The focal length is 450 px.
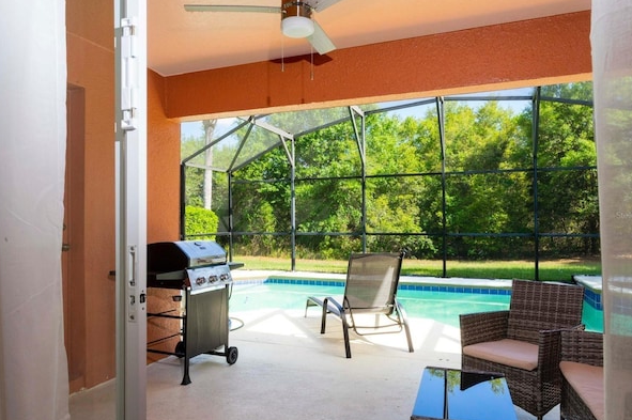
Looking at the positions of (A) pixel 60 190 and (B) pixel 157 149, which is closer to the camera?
(A) pixel 60 190

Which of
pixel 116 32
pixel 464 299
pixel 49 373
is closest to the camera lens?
pixel 49 373

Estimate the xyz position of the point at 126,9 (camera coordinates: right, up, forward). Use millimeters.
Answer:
(-599, 636, 1415)

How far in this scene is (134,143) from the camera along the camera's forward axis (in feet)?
4.62

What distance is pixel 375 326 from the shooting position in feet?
17.2

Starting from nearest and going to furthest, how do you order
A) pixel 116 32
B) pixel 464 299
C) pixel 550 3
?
pixel 116 32 → pixel 550 3 → pixel 464 299

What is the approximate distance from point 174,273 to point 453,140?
11.0 m

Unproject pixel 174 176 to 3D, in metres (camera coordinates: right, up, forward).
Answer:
(-1.49, 0.35, 4.71)

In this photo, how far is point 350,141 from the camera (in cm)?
1325

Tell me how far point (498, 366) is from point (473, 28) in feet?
8.57

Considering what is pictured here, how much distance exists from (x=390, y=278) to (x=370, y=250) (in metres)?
7.64

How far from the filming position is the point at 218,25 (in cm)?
353

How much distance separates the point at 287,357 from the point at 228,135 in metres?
6.70

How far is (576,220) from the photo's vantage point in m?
11.6

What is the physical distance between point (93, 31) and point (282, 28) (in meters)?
1.59

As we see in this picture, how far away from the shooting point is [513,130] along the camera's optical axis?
1251cm

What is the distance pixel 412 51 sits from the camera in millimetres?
3852

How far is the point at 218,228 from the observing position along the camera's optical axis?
11.6m

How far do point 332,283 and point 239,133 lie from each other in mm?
4052

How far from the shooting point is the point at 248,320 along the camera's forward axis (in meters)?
6.24

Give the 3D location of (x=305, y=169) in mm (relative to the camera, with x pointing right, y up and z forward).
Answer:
(-310, 1176, 12934)

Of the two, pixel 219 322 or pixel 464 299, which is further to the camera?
pixel 464 299

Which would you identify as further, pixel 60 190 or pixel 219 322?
pixel 219 322
